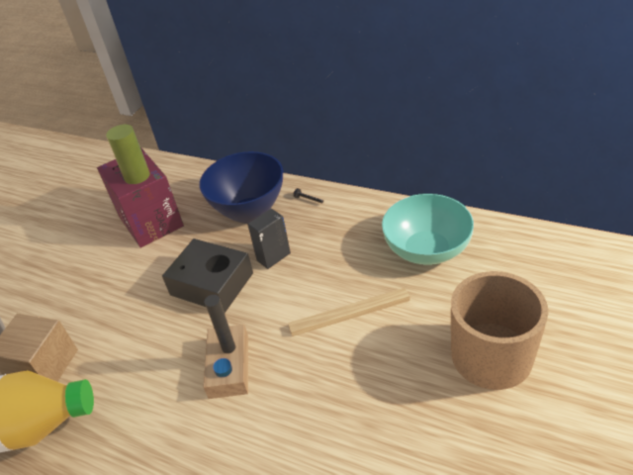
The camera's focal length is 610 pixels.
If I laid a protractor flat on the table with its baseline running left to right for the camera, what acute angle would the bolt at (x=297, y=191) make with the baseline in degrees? 33
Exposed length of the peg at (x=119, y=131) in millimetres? 58
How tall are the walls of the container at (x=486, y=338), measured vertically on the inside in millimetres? 61
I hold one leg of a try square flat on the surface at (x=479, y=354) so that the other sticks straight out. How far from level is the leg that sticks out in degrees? 2
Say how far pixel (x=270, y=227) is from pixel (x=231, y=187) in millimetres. 134
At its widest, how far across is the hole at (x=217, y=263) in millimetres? 25
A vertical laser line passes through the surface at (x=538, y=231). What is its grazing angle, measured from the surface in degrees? 90
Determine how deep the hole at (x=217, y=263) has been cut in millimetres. 15
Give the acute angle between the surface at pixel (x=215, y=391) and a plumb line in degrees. 1
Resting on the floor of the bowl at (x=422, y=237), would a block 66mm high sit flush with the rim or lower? No.
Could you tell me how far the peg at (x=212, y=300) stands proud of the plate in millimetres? 67
